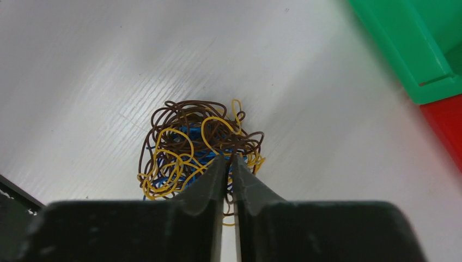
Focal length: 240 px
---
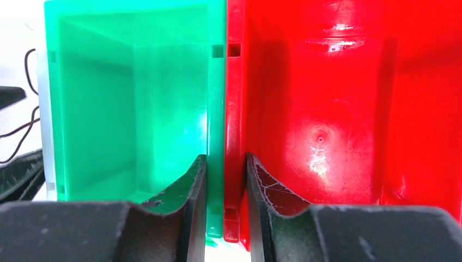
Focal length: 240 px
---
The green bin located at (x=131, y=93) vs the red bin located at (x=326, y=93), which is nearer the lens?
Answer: The red bin.
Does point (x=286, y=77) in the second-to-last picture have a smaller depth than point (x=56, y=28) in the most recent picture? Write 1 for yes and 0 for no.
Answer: 0
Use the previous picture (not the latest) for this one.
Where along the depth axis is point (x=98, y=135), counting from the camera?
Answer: 21.4 cm.
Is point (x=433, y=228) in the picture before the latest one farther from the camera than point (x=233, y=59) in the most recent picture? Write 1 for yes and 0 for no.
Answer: 1
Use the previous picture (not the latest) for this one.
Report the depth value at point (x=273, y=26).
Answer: 20.0 cm.
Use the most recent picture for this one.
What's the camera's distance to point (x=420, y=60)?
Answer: 15.5 cm.
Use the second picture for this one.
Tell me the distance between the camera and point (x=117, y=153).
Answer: 20.1 cm.
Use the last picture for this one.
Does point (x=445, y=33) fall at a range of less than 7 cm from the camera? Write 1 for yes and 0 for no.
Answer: 0
